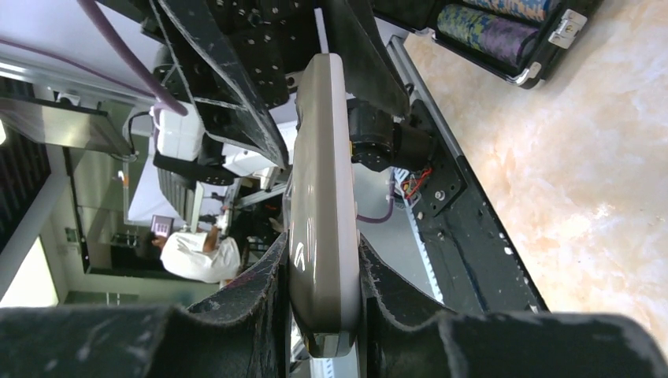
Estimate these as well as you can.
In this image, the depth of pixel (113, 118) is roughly 72.2 centimeters.
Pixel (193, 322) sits 4.0 centimeters from the camera.
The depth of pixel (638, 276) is 24.8 centimeters.
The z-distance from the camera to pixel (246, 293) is 8.2 centimeters.
